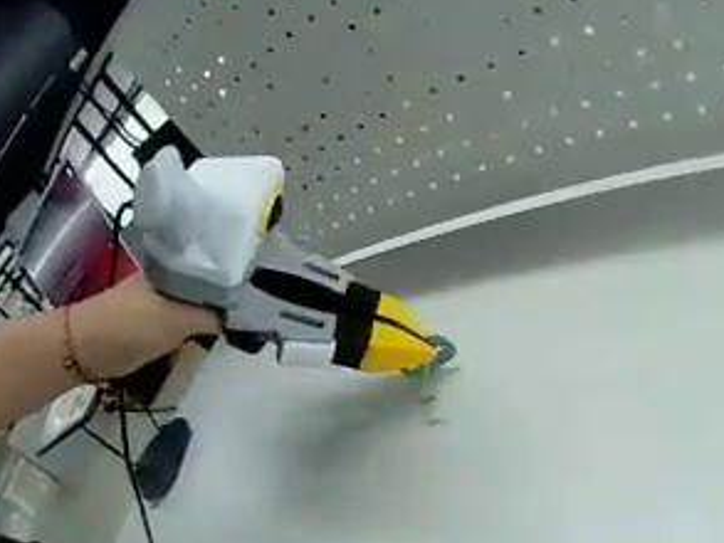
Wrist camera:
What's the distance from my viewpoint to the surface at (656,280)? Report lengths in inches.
Around 10.7 inches.
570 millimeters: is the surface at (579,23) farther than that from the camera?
nope
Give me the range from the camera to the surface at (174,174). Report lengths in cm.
Maybe 24.2 centimeters.
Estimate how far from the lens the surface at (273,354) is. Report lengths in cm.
About 54.2 centimeters.
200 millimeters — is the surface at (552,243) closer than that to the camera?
nope
